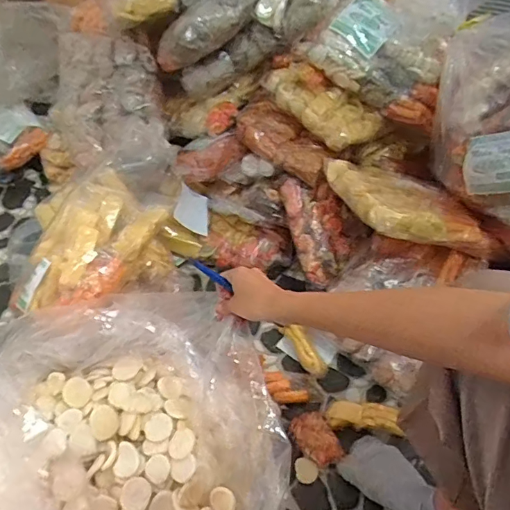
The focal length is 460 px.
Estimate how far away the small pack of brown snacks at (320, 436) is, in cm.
70.9
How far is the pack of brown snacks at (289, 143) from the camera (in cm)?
87.2
